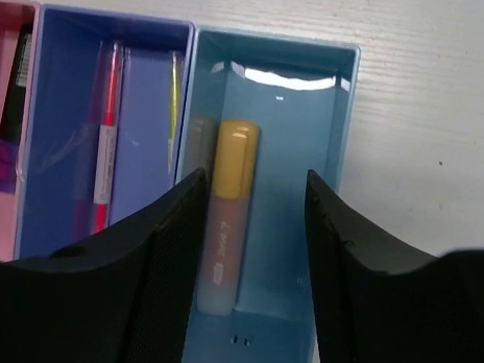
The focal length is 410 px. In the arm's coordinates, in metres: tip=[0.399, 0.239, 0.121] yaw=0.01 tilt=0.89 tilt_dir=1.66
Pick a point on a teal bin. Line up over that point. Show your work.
Teal bin: at (289, 87)
Where the gripper would land: (278, 162)
Gap right in the image: about 0.006 m
Gap up in the image: about 0.046 m
Image right, in the arm's axes = (cos(yaw), sin(yaw)) = (cos(0.01), sin(0.01)) = (1.000, 0.010)
Image up, in the arm's axes = (-sin(yaw), cos(yaw)) = (-0.010, 1.000)
Move = gap right * image right + gap up * image up = 0.006 * (1.000, 0.010) + 0.046 * (-0.010, 1.000) = (0.006, 0.046) m
New position = tip + move = (0.399, 0.239) + (0.006, 0.046) = (0.405, 0.285) m
Length of the move = sqrt(0.006^2 + 0.046^2) = 0.046 m
Lined up already (within 0.02 m)? 0.046 >= 0.02, so no
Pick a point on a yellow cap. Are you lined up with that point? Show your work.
Yellow cap: at (238, 136)
Where the gripper would land: (278, 162)
Gap right in the image: about -0.022 m
Gap up in the image: about 0.016 m
Image right, in the arm's axes = (cos(yaw), sin(yaw)) = (cos(0.01), sin(0.01)) = (1.000, 0.010)
Image up, in the arm's axes = (-sin(yaw), cos(yaw)) = (-0.010, 1.000)
Move = gap right * image right + gap up * image up = -0.022 * (1.000, 0.010) + 0.016 * (-0.010, 1.000) = (-0.022, 0.016) m
New position = tip + move = (0.399, 0.239) + (-0.022, 0.016) = (0.377, 0.255) m
Length of the move = sqrt((-0.022)^2 + 0.016^2) = 0.027 m
Lined up (within 0.02 m)? 0.027 >= 0.02, so no
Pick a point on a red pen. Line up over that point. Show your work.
Red pen: at (113, 81)
Where the gripper would land: (278, 162)
Gap right in the image: about -0.103 m
Gap up in the image: about 0.049 m
Image right, in the arm's axes = (cos(yaw), sin(yaw)) = (cos(0.01), sin(0.01)) = (1.000, 0.010)
Image up, in the arm's axes = (-sin(yaw), cos(yaw)) = (-0.010, 1.000)
Move = gap right * image right + gap up * image up = -0.103 * (1.000, 0.010) + 0.049 * (-0.010, 1.000) = (-0.103, 0.048) m
New position = tip + move = (0.399, 0.239) + (-0.103, 0.048) = (0.296, 0.287) m
Length of the move = sqrt((-0.103)^2 + 0.048^2) = 0.114 m
Lined up already (within 0.02 m)? 0.114 >= 0.02, so no
